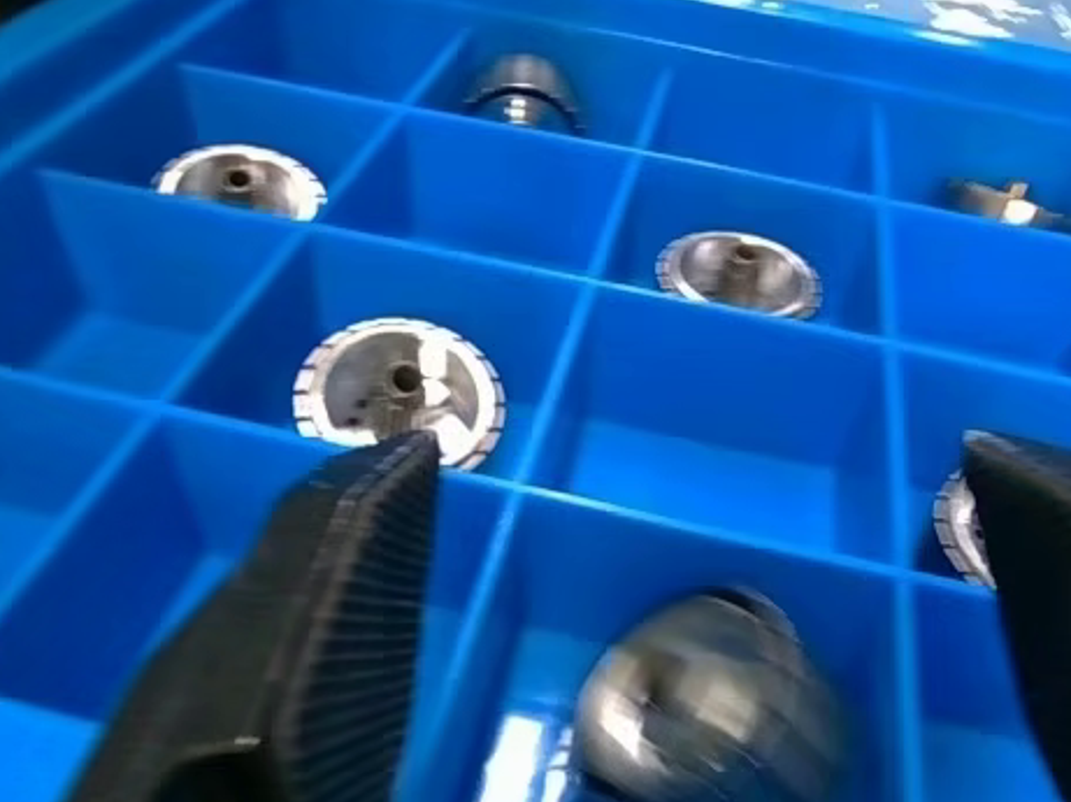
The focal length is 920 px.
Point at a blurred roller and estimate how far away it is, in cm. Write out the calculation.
Pixel: (705, 735)
Opposite edges: (596, 665), (825, 794)
Apparent span = √((825 - 596)² + (794 - 665)²) = 263 px
Physical span ≈ 3.3 cm
Depth = focal length · physical span / apparent span = 920 · 3.3 / 263 = 11.5 cm
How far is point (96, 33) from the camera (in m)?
0.189
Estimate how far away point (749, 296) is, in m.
0.188
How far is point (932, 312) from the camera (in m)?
0.202
